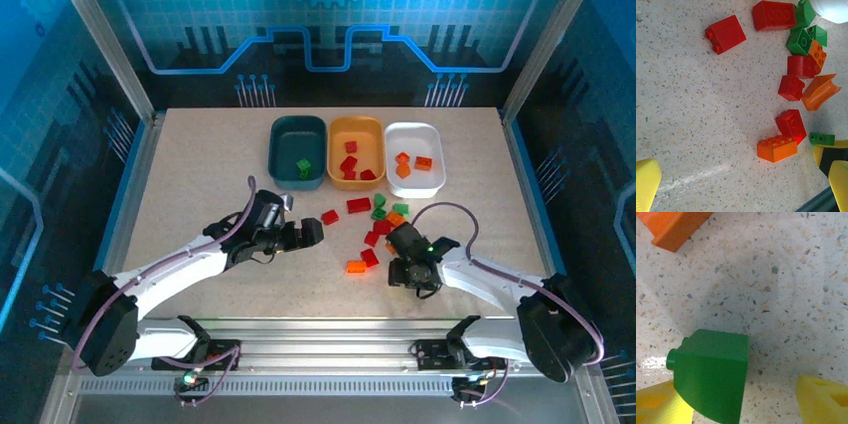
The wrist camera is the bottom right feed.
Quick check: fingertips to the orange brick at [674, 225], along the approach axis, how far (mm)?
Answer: Still 10 millimetres.
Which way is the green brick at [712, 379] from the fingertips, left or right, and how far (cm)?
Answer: Estimate: 1.4 centimetres left.
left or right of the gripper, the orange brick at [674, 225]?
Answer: Left, judging by the image.
